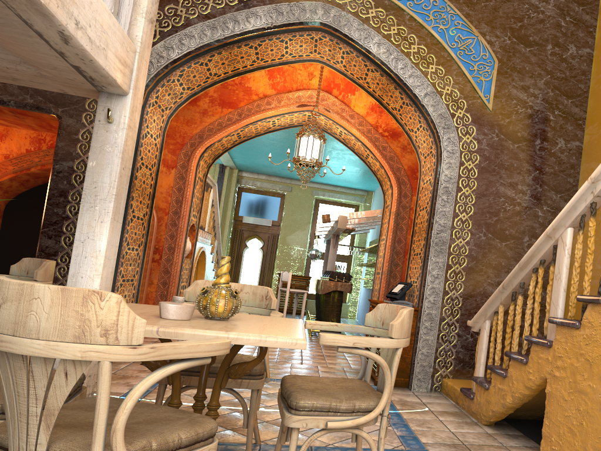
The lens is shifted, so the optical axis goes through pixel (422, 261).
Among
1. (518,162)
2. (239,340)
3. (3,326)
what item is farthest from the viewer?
(518,162)

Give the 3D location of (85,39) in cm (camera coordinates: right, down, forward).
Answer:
(-201, -132, 296)

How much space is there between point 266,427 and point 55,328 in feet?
9.53

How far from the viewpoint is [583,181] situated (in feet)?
22.7

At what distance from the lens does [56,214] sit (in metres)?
5.48

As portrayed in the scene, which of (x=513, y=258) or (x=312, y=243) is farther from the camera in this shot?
(x=312, y=243)

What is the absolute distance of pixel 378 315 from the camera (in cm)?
322

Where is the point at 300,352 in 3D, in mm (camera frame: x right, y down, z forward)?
(-2012, 1529, 8434)

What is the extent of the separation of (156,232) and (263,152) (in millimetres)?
5459

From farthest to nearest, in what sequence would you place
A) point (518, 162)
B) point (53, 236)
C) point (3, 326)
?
point (518, 162)
point (53, 236)
point (3, 326)

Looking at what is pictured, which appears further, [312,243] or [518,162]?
[312,243]

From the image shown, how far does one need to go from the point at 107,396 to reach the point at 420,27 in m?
6.13

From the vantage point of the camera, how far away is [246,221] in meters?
16.4

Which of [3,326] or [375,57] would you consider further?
[375,57]

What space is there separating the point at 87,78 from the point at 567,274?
3.82 meters

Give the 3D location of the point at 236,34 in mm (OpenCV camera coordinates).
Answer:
(-2247, -2709, 5970)

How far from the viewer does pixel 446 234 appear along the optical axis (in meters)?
6.44

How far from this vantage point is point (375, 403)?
270cm

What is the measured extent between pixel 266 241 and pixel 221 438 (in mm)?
13662

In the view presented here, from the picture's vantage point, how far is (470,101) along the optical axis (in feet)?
21.9

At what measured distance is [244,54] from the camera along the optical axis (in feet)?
21.2

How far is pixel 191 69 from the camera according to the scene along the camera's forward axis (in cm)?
615

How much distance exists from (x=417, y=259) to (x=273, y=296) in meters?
3.43
